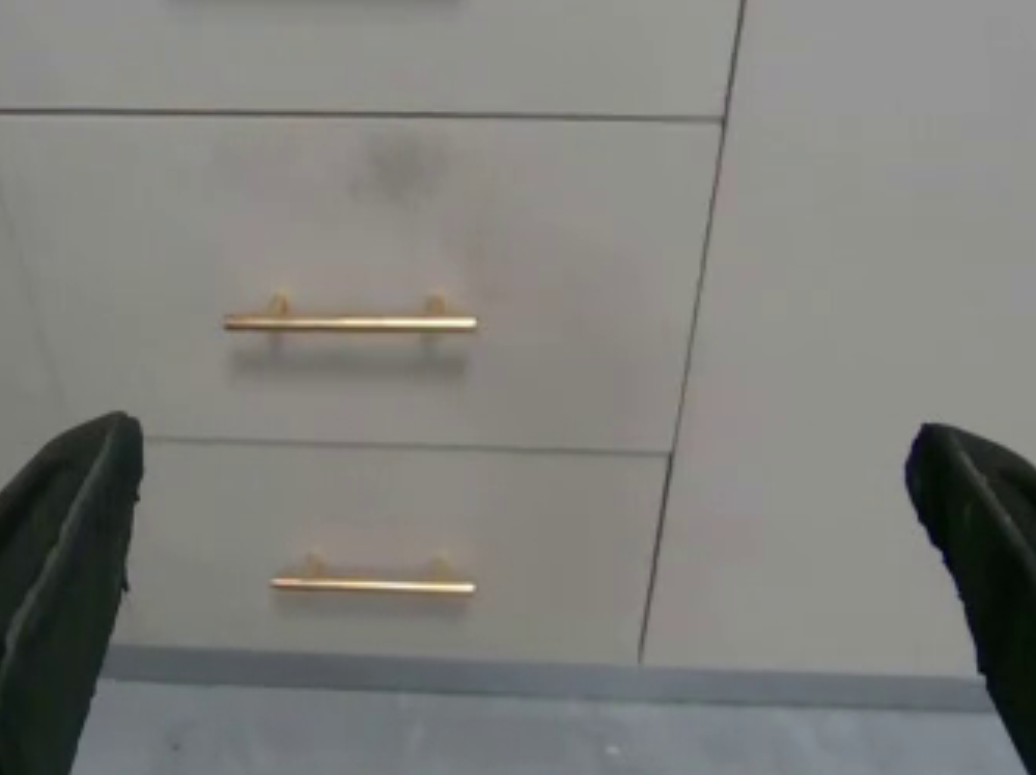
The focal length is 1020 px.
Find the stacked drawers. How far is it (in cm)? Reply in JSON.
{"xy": [356, 272], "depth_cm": 61.9}
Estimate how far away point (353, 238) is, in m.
0.603
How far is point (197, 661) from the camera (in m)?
0.897
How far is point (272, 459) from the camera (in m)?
0.725
